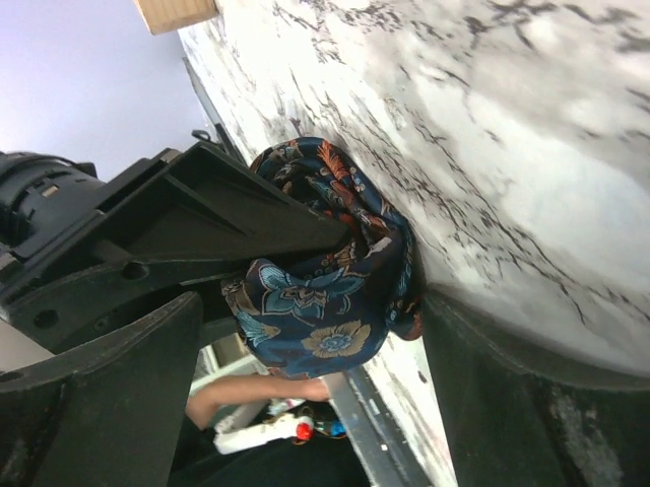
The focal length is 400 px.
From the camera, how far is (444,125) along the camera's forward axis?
0.323 feet

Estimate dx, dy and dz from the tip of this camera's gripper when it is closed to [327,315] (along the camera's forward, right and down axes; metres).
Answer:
(-0.012, 0.006, 0.004)

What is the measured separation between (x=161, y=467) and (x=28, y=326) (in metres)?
0.069

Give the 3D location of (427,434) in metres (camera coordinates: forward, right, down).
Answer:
(0.247, 0.062, 0.118)

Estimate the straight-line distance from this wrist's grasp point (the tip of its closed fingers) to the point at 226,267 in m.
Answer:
0.035

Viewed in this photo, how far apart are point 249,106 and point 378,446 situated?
43.0 centimetres

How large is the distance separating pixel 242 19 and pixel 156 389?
21.3 centimetres

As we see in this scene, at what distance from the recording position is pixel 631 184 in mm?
61

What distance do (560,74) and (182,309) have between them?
0.376 ft

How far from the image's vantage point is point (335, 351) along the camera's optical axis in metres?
0.151

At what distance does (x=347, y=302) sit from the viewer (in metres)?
0.136

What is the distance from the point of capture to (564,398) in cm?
5.9

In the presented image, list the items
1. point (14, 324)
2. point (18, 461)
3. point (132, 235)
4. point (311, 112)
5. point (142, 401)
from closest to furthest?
point (18, 461), point (142, 401), point (14, 324), point (132, 235), point (311, 112)

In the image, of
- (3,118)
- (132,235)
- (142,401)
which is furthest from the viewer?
(3,118)

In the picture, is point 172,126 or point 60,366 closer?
point 60,366

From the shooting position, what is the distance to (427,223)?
5.09 inches

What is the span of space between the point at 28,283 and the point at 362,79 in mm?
132

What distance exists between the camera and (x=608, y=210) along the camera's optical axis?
6.6 cm

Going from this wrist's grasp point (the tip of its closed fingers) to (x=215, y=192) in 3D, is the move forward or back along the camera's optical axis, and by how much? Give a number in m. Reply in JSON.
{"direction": "forward", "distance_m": 0.028}

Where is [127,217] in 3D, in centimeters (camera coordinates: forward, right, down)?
(15.8, -8.0, -1.1)

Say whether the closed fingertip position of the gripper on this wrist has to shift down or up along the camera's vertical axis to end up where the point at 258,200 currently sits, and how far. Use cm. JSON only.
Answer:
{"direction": "up", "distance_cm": 3.9}

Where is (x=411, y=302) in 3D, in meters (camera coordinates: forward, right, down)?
(0.151, 0.032, 0.022)

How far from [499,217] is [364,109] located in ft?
0.212

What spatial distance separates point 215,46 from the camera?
359 millimetres

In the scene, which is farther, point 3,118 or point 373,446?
point 3,118

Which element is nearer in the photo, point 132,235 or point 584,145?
point 584,145

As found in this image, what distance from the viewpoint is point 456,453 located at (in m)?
0.111
